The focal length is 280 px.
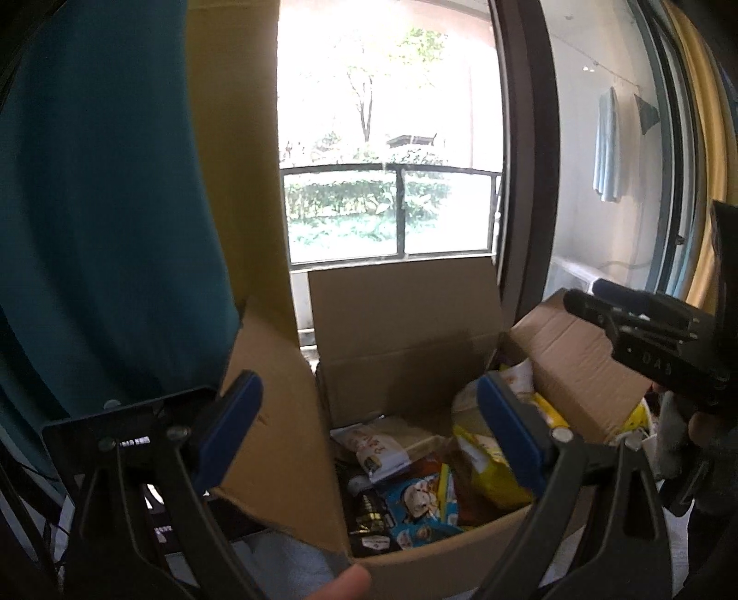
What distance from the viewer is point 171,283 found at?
15.8 cm

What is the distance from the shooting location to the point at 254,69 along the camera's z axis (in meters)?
0.141

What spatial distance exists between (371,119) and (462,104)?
716 mm

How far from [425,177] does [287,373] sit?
179.2 centimetres

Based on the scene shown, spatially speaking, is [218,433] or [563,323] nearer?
[218,433]

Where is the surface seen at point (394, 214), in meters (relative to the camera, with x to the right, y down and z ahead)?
(0.177, -0.555, 1.796)

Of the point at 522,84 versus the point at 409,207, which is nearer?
the point at 522,84

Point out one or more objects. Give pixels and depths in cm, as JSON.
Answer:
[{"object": "yellow bag", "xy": [491, 466], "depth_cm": 22.2}, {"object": "blue cartoon packet", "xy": [422, 503], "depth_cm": 21.5}, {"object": "open cardboard box", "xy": [406, 323], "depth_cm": 35.6}]

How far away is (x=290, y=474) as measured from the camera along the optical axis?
0.151 meters

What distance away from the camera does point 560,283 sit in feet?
6.252

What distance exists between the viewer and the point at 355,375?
348mm

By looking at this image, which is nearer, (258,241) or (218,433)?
(218,433)

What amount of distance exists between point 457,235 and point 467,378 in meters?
1.790

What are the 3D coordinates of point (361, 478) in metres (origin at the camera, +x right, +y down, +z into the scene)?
(-0.006, 0.196, 0.265)

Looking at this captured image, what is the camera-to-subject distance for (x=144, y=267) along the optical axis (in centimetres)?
14.9

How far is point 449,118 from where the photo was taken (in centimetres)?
161.8

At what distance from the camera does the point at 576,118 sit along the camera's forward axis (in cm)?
134.4

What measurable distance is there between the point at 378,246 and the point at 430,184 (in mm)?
558
